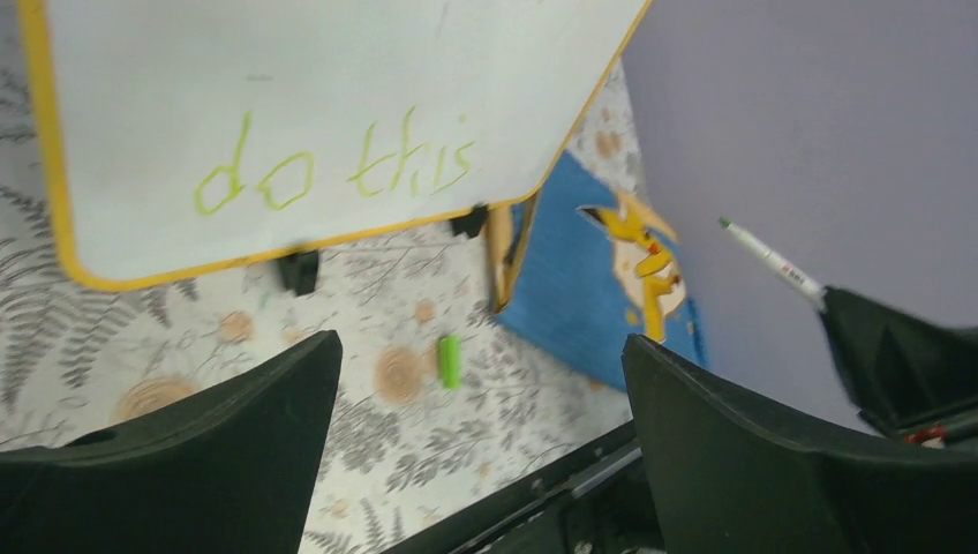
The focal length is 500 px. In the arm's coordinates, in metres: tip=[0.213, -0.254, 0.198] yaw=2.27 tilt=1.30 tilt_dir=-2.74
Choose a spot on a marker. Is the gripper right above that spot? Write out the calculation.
Marker: pixel (803, 283)
Where the gripper would land: (240, 384)
Offset right in the image ≈ 0.224 m
Offset up in the image ≈ 0.060 m
Image right, in the arm's axes = (cos(yaw), sin(yaw)) = (cos(2.27), sin(2.27)) = (-0.644, 0.765)
Image up, in the arm's axes = (-sin(yaw), cos(yaw)) = (-0.765, -0.644)
Move = offset right × image right + offset up × image up = 0.224 × (-0.644, 0.765) + 0.060 × (-0.765, -0.644) = (-0.190, 0.133) m
New position = tip + move = (0.213, -0.254) + (-0.190, 0.133) = (0.023, -0.121) m
Length of the move = √((-0.190)² + 0.133²) = 0.232 m
Lined up (within 0.02 m)? 0.232 ≥ 0.02, so no
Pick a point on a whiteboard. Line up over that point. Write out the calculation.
Whiteboard: pixel (260, 126)
Where the gripper would land: (240, 384)
Offset right in the image ≈ -0.041 m (as if seen from straight overhead; perspective puts the point's pixel right of the landing spot)
Offset up in the image ≈ 0.101 m
Image right, in the arm's axes = (cos(yaw), sin(yaw)) = (cos(2.27), sin(2.27)) = (-0.644, 0.765)
Image up, in the arm's axes = (-sin(yaw), cos(yaw)) = (-0.765, -0.644)
Move = offset right × image right + offset up × image up = -0.041 × (-0.644, 0.765) + 0.101 × (-0.765, -0.644) = (-0.051, -0.096) m
New position = tip + move = (0.213, -0.254) + (-0.051, -0.096) = (0.162, -0.350) m
Length of the move = √((-0.051)² + (-0.096)²) = 0.109 m
Lined up before moving (within 0.02 m)? 0.109 ≥ 0.02, so no
